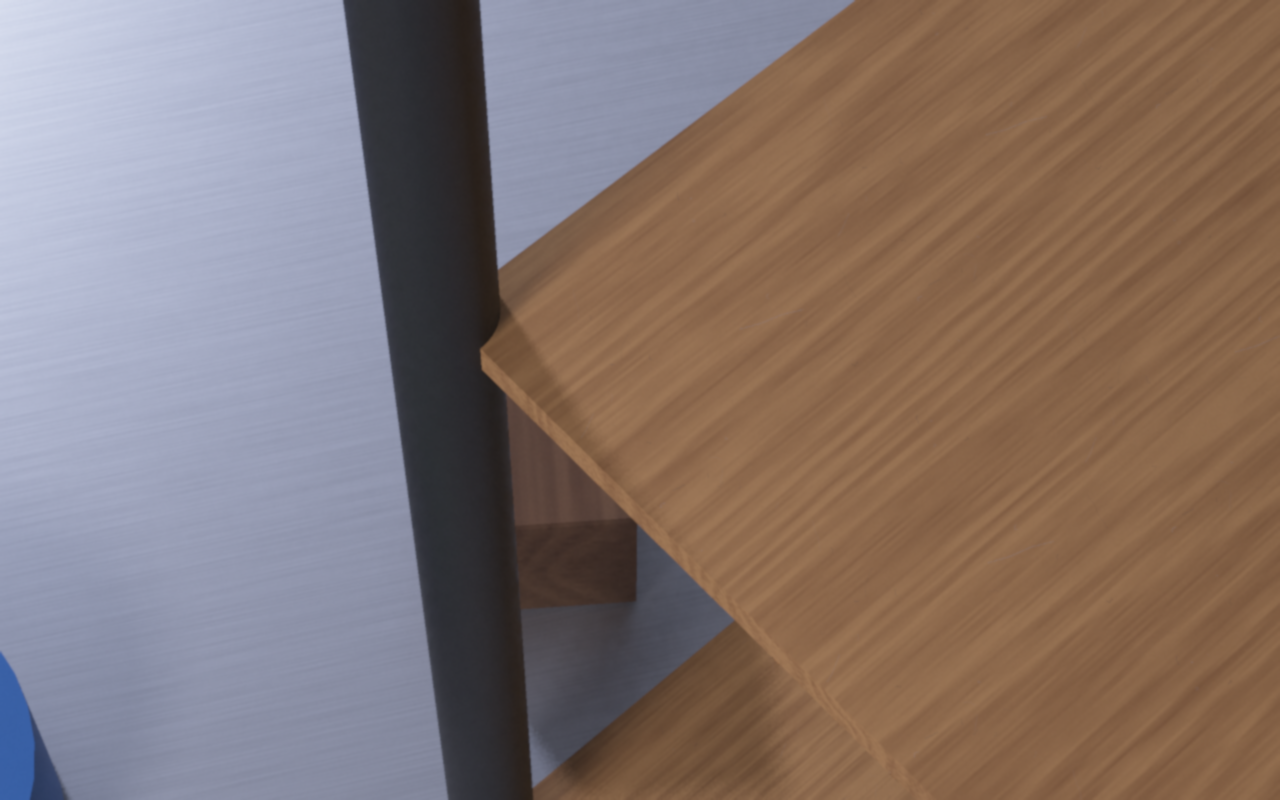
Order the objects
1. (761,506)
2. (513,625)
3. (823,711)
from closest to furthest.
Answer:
(761,506) < (513,625) < (823,711)

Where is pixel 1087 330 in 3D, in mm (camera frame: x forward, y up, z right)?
(528, 12, 76)

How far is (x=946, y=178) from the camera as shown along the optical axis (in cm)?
54.2

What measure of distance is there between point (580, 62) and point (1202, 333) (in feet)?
1.157

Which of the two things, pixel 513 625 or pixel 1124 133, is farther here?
pixel 513 625

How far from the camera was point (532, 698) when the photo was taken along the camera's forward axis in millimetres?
759

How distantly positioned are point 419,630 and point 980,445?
0.916 feet

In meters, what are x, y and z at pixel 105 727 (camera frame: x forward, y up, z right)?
(0.755, -0.080, -0.130)

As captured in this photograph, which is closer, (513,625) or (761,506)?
(761,506)

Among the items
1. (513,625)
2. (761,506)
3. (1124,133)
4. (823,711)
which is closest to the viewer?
(761,506)

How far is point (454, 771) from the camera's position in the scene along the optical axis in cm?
69.0

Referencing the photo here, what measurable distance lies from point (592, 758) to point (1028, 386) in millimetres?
251

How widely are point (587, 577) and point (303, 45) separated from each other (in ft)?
0.620

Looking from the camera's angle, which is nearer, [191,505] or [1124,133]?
[1124,133]

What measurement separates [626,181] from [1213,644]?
130 millimetres

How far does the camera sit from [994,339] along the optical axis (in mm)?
527

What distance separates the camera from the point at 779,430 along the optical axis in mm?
518

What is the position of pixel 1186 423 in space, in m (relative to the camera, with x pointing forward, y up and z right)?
(0.519, -0.004, 0.092)

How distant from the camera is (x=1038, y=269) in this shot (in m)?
0.533

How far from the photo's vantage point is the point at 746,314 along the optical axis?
20.82 inches

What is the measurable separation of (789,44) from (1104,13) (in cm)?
29.9

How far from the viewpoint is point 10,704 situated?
70.6 cm

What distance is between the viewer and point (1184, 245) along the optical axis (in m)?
0.536
